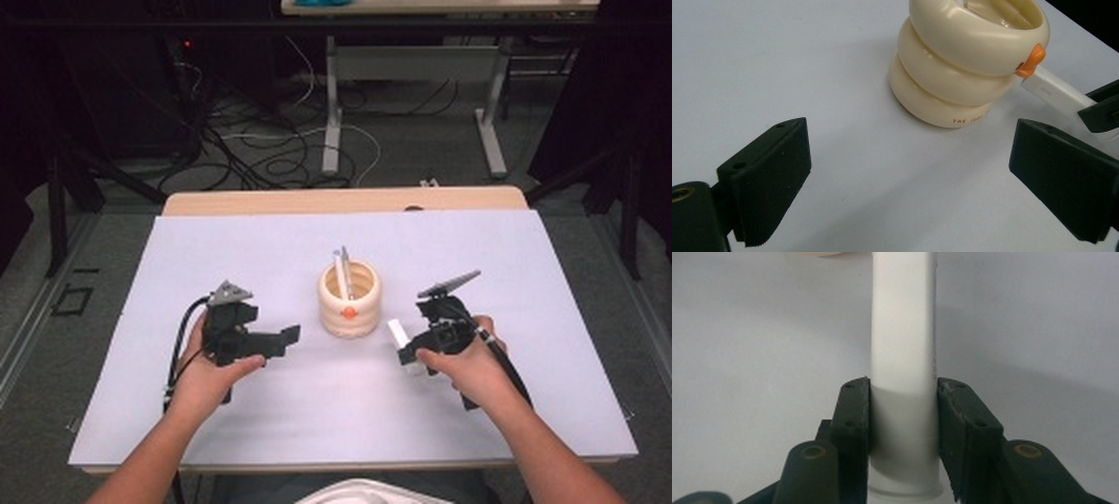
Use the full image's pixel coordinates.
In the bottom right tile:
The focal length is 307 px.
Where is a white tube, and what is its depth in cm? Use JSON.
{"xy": [903, 351], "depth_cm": 8.1}
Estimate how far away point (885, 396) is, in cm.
8.3
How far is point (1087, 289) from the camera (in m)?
0.119
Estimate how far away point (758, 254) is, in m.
0.179
